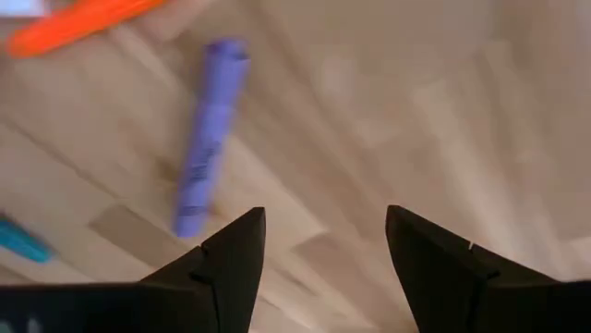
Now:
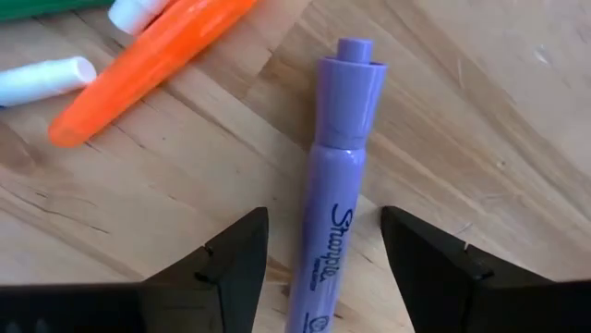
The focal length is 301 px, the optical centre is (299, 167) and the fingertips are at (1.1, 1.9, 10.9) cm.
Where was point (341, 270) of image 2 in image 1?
[211, 175]
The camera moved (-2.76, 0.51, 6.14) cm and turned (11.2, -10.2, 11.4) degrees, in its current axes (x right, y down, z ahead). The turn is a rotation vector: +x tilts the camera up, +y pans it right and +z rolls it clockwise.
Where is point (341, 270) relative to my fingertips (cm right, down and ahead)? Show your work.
Same point in image 1: (211, 175)
Lens distortion: small
Without the rotation = (211, 175) rotated by (-11.2, 10.2, -11.4) degrees = (274, 245)
Shift in x = 274 - 341 = -67 px
Pixels from centre = 274 - 299 = -25 px
Depth = (focal length × move right - pixels from centre × move ahead) / shift = (301 × (-2.76) - (-25) × 6.14) / (-67) = (-830.76 - (-153.5)) / (-67) = -677.26 / (-67) = 10.1 cm
Right of the camera = (x - centre x) × depth / focal length = (341 - 299) × 10.1 / 301 = 1.4 cm
Down from the camera = (y - centre y) × depth / focal length = (270 - 167) × 10.1 / 301 = 3.5 cm
From the fingertips = (right, down, depth) - fingertips = (1.4, 3.5, 10.1) - (1.1, 1.9, 10.9) = (0.3, 1.6, -0.8) cm
Between the fingers? maybe
